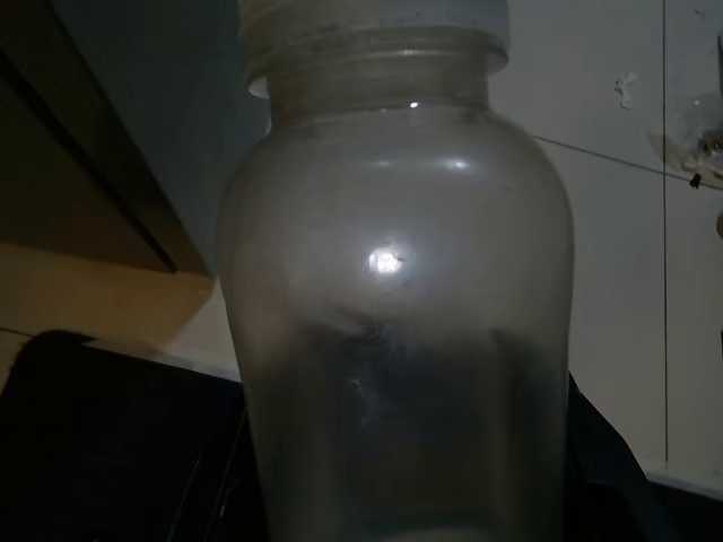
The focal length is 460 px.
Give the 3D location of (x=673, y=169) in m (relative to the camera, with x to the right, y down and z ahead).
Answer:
(0.597, -0.183, 0.871)

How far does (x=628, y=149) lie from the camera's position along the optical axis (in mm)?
870

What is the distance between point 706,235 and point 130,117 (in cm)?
95.2

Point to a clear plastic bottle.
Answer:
(395,305)

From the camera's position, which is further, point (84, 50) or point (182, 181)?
point (182, 181)

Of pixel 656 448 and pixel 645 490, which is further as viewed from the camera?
pixel 656 448

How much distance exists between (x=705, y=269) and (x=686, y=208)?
4.67 inches

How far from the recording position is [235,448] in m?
0.067

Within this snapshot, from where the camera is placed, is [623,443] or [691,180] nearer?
[623,443]

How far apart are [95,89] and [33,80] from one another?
0.030 metres

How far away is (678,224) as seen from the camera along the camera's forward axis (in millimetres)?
836

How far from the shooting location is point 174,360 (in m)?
0.640

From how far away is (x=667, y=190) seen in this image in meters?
0.855

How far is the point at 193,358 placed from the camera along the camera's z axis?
644mm

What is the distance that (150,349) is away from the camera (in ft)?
2.111

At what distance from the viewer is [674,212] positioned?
0.842m

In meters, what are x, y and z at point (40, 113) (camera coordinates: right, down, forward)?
(-0.204, -0.096, 0.288)

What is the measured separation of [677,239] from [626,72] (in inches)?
14.32
